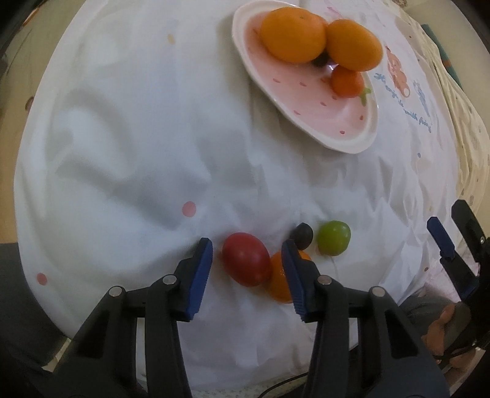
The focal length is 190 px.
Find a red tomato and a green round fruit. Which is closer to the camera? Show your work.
Red tomato: at (245, 257), depth ~ 11.0 cm
Green round fruit: at (334, 234), depth ~ 14.7 cm
Compare the depths: 11.0 < 14.7
Answer: red tomato
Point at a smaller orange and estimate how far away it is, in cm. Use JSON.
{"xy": [346, 83], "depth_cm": 15.7}
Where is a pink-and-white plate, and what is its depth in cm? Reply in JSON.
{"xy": [342, 125], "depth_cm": 17.5}
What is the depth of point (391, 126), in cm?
20.9
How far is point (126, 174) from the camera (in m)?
0.093
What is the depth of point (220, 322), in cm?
11.3
